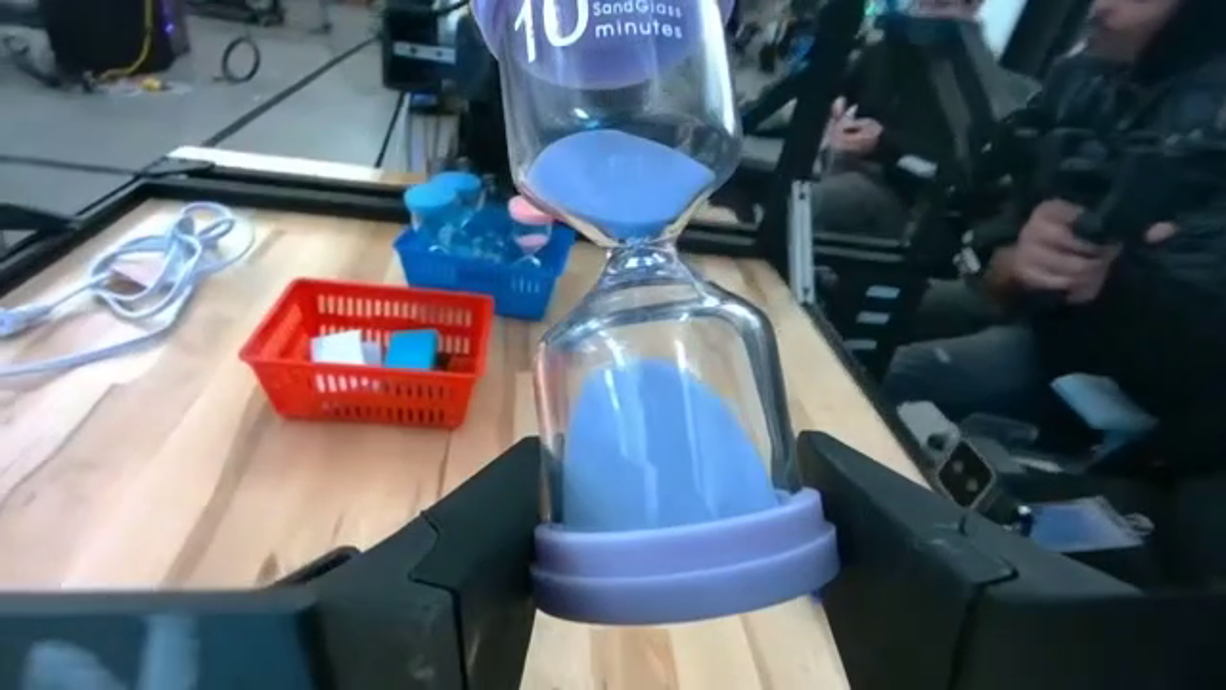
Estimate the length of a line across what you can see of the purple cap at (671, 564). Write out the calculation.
Physical size ≈ 3.8 cm
Endpoints: (535, 583), (833, 543)
Size in pixels = √((833 - 535)² + (583 - 543)²) = 301 px
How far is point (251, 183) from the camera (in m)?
0.696
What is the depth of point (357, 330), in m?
0.485
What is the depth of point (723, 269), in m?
0.741
